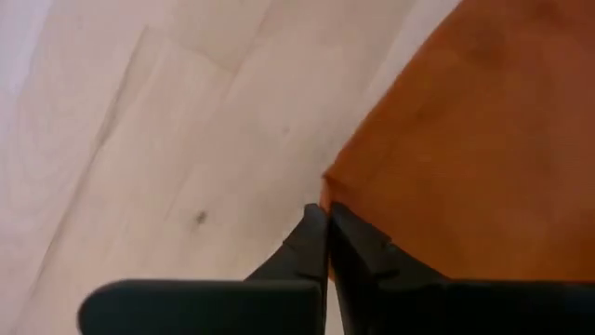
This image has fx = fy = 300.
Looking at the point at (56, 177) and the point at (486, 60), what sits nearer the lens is the point at (486, 60).
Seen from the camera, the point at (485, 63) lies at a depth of 9.9 cm.
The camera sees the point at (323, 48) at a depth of 10.6 cm.
